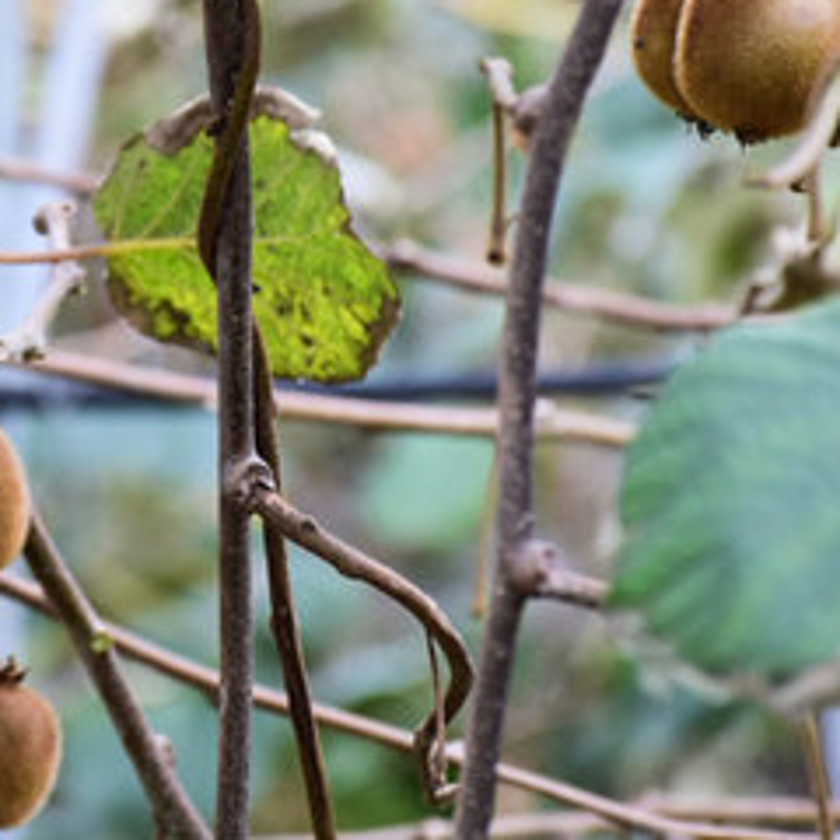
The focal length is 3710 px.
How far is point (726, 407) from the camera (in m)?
0.753
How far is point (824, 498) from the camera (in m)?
0.732
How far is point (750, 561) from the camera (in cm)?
73.2
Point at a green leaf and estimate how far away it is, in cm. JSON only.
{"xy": [288, 246], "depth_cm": 108.1}
